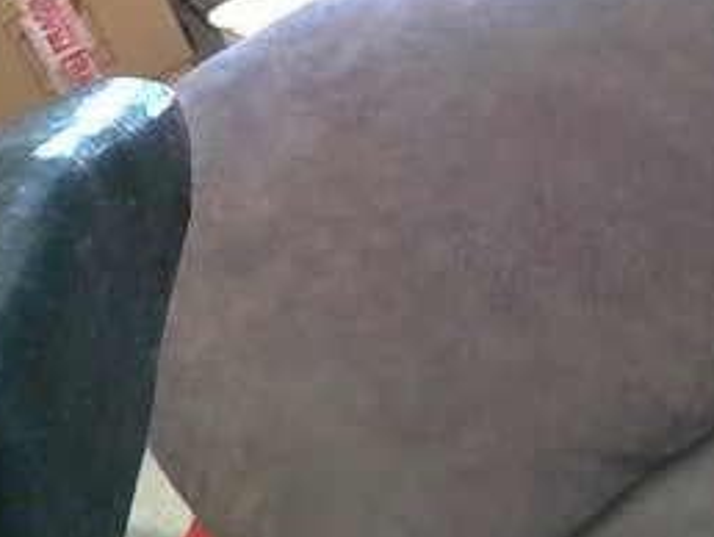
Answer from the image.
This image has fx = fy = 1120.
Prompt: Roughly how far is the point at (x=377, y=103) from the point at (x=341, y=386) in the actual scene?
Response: About 4.7 inches.

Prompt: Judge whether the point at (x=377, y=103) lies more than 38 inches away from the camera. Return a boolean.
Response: False

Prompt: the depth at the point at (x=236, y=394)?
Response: About 16.9 inches.

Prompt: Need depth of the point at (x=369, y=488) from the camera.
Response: About 16.5 inches.

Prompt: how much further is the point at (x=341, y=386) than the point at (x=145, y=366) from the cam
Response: About 13.1 inches.

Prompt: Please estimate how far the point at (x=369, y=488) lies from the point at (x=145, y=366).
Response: About 13.4 inches.

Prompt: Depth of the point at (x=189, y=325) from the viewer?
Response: About 17.3 inches.

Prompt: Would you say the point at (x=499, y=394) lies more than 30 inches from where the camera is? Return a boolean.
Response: False

